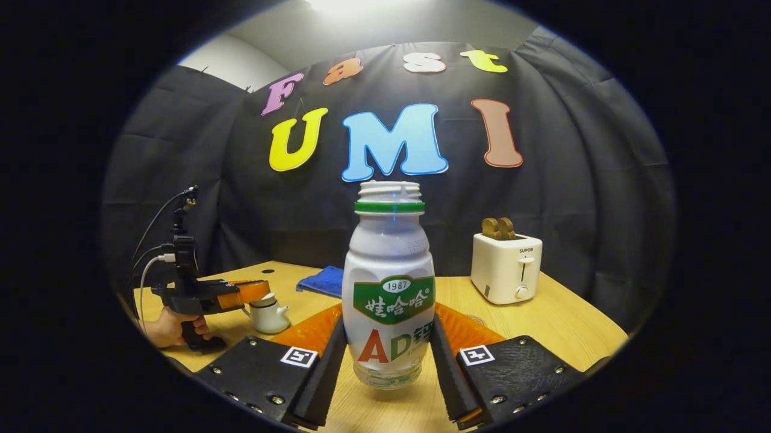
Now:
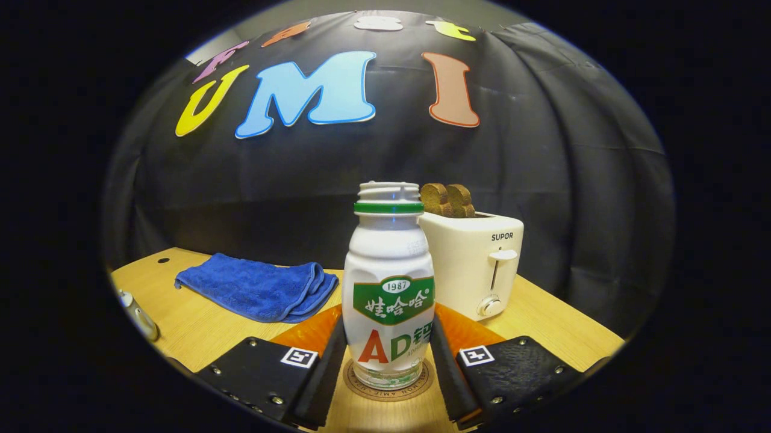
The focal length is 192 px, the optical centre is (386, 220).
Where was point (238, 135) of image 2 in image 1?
[345, 178]
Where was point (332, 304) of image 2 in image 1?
hidden
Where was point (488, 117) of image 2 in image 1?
[529, 153]
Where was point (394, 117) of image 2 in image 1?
[461, 166]
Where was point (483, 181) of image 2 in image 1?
[528, 209]
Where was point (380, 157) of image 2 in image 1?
[456, 197]
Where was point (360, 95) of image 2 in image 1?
[435, 150]
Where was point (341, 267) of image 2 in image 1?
hidden
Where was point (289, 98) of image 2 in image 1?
[381, 150]
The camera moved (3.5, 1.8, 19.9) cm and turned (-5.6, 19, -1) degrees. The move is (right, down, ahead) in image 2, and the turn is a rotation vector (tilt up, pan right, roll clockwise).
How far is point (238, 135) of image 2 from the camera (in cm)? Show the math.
Same point in image 1: (345, 178)
Lens distortion: too large to triangulate
Depth: about 32.6 cm
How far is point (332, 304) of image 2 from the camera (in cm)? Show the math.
Same point in image 1: hidden, so can't triangulate
Depth: about 28.5 cm
